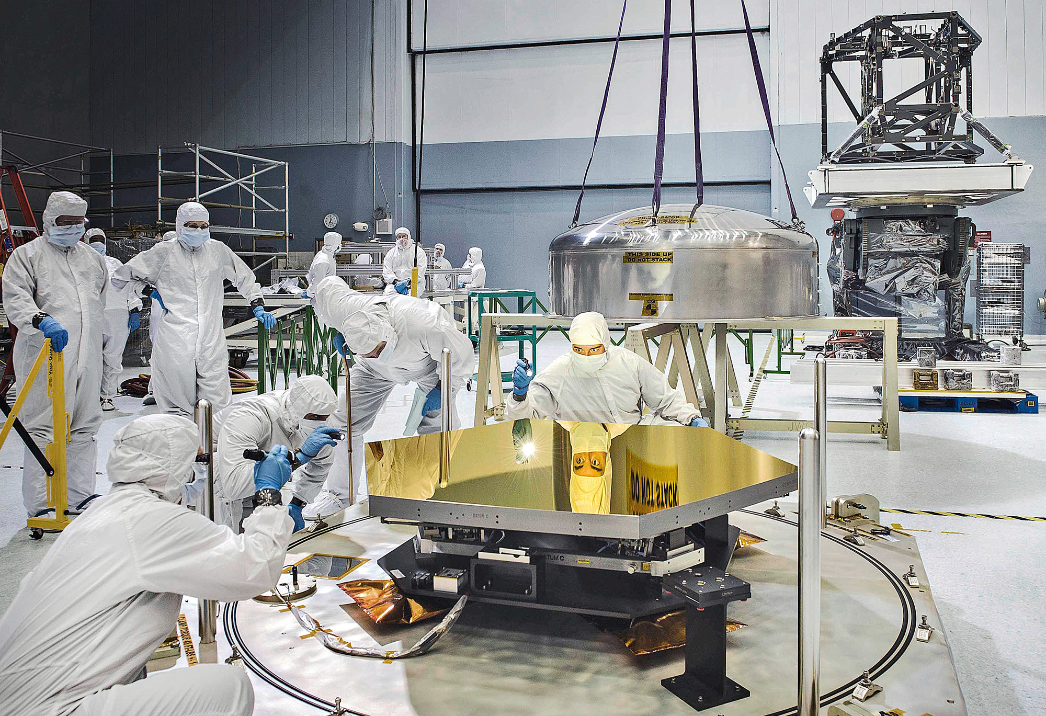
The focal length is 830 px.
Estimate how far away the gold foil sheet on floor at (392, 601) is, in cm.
250.6
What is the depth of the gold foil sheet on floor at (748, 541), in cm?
311.1
